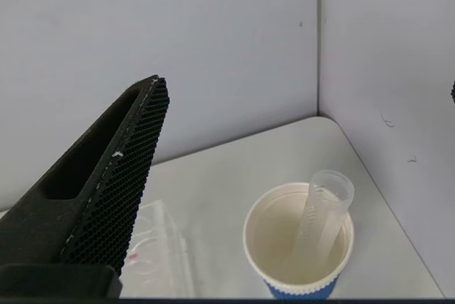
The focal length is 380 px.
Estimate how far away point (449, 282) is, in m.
0.29
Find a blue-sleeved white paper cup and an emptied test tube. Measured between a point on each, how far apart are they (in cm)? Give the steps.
Blue-sleeved white paper cup: pixel (274, 215), depth ~ 28.1 cm
Emptied test tube: pixel (328, 197), depth ~ 28.1 cm
Offset across the image ~ 4.2 cm
Depth offset = 28.1 - 28.1 = 0.0 cm
Distance = sqrt(offset across the image**2 + depth offset**2) = sqrt(4.2**2 + 0.0**2) = 4.2 cm
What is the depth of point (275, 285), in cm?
24.0
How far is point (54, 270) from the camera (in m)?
0.06
